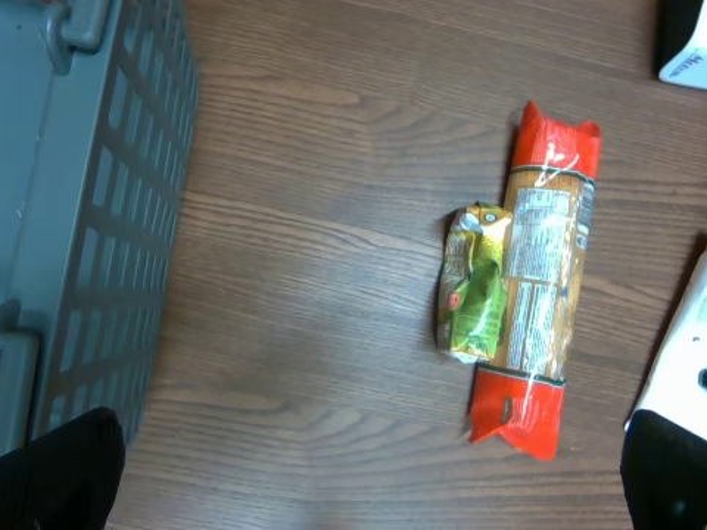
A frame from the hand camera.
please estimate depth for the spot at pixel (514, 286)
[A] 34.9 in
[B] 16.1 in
B

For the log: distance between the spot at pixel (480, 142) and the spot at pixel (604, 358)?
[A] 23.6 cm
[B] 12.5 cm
A

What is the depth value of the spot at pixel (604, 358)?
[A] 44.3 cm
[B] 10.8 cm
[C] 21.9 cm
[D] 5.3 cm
A

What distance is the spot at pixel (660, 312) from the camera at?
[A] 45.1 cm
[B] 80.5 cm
A

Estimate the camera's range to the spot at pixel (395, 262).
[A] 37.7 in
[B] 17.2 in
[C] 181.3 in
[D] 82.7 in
B

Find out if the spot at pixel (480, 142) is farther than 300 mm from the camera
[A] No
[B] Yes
B

